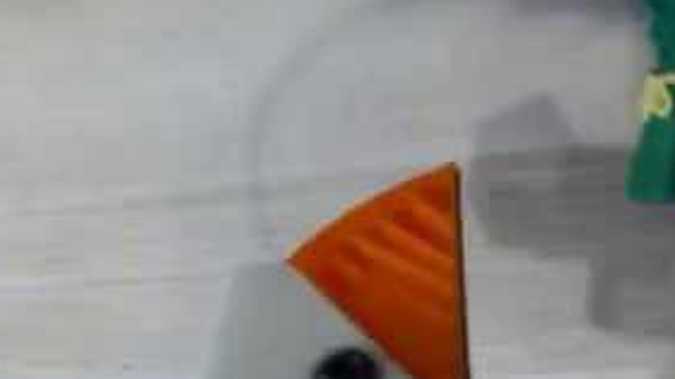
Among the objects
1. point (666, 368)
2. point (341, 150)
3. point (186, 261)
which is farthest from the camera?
point (186, 261)

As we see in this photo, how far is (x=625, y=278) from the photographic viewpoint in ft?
1.091

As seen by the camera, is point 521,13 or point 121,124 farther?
point 121,124

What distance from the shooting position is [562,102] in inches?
13.16

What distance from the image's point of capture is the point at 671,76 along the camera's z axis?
0.296 m

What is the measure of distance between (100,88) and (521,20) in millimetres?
192

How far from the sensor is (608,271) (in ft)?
1.098

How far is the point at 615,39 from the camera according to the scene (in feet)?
1.064

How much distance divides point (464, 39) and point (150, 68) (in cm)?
14.2

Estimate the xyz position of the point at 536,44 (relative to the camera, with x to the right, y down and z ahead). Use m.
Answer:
(0.078, -0.057, 0.336)

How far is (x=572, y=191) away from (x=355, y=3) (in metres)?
0.118

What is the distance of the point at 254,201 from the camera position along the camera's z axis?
388 millimetres

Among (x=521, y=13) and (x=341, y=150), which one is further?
(x=341, y=150)

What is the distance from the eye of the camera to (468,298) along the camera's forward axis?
357 mm

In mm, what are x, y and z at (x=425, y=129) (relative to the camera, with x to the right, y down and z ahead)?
(36, -25, 356)

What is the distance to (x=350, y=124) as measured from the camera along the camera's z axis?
36.8 cm

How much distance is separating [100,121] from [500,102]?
7.20 inches

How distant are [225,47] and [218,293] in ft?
0.352

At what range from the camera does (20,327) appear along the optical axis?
0.440 metres

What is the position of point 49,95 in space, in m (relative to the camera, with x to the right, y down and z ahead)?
(-0.129, -0.043, 0.420)

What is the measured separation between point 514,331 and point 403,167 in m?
0.081

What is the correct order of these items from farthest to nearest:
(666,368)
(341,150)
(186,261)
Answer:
(186,261)
(341,150)
(666,368)
